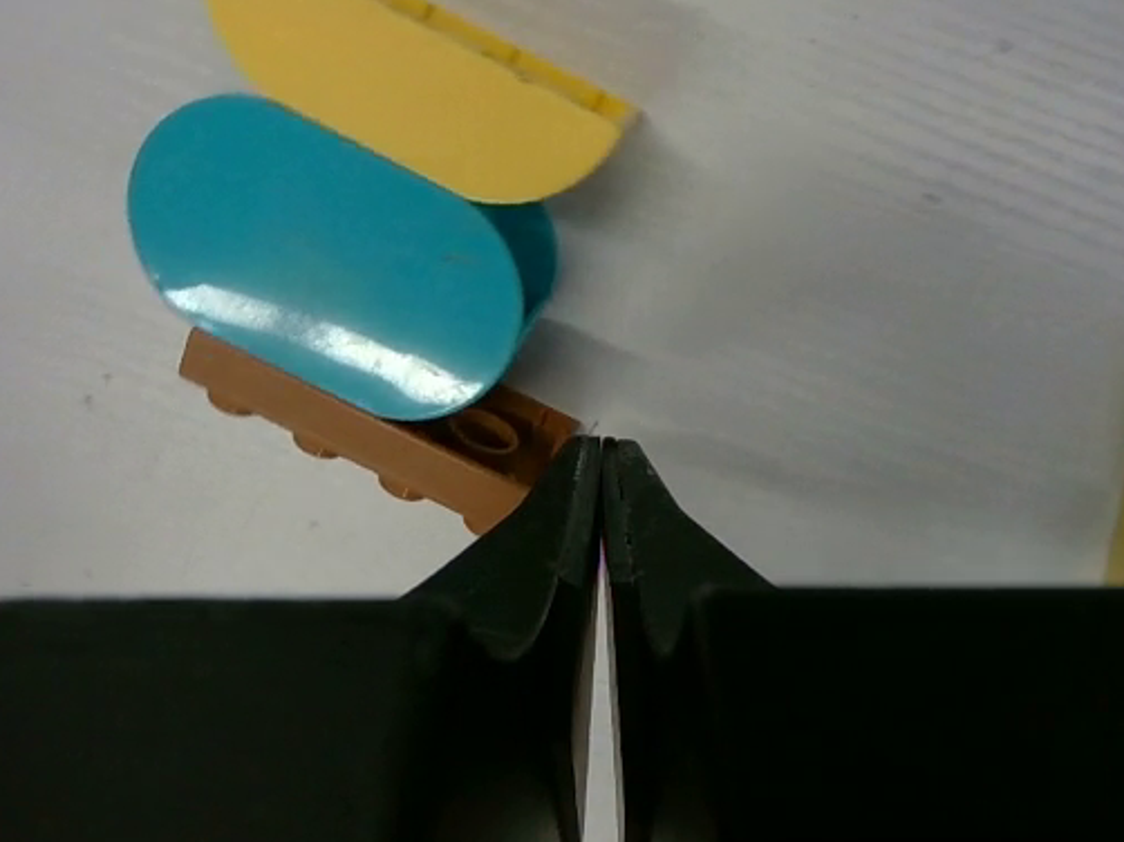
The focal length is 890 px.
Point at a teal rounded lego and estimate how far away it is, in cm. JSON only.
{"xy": [395, 292], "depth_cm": 13.1}
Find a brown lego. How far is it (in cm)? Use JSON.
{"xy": [475, 460], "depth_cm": 14.5}
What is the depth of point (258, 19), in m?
0.12
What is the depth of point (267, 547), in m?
0.18
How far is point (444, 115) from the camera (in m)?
0.12
